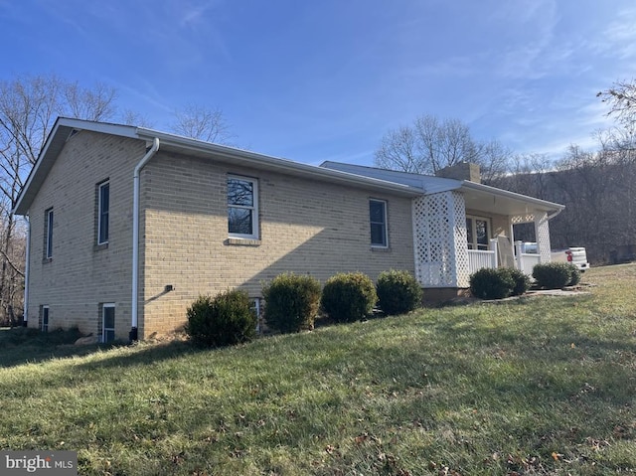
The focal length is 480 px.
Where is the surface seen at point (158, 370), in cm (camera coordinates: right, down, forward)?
(-211, 175, 633)

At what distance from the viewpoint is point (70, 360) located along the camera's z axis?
311 inches

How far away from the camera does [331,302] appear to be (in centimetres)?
1020

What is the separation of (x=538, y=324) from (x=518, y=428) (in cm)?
469

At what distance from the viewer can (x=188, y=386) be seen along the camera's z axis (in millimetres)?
5520

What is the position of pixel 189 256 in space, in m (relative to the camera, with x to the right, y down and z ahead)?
(-2.58, 0.38, 9.62)

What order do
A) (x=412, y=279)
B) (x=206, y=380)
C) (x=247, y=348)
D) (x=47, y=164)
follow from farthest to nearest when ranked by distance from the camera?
(x=47, y=164) → (x=412, y=279) → (x=247, y=348) → (x=206, y=380)

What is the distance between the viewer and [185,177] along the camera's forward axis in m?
9.72

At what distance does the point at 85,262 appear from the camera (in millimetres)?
11477

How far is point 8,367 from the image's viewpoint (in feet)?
25.5

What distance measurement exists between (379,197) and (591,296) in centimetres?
595

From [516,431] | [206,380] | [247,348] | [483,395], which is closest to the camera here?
[516,431]

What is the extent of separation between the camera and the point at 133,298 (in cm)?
906

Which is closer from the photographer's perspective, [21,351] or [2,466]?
[2,466]

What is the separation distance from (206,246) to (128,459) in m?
6.39

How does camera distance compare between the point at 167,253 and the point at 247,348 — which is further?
the point at 167,253

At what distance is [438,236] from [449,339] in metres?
7.32

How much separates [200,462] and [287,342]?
415cm

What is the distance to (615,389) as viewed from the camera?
14.9 feet

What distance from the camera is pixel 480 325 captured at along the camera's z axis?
26.8ft

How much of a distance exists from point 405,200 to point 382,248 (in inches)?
76.9

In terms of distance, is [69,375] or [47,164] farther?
[47,164]

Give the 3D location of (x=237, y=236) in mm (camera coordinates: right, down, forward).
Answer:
(-1796, -44, 10617)
